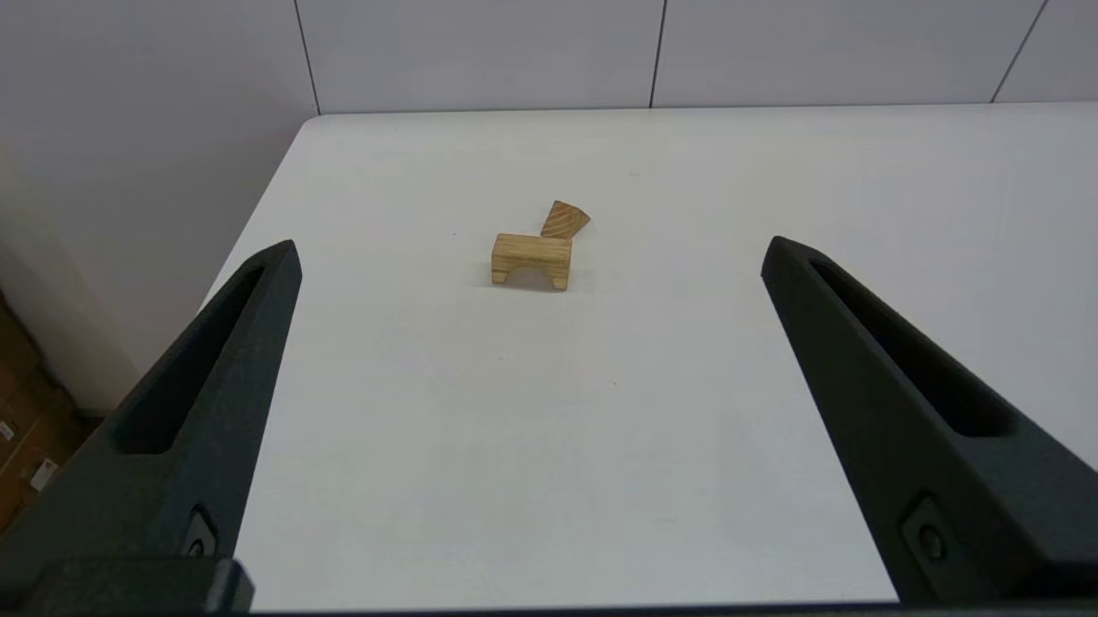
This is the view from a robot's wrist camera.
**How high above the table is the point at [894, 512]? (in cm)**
24.6

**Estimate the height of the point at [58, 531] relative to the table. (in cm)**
26.5

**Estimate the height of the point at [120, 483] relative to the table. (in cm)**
26.4

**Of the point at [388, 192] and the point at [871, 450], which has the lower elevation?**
point at [388, 192]

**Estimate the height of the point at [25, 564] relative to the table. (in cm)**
26.5

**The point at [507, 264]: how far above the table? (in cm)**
2.1

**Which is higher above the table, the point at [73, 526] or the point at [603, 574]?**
point at [73, 526]

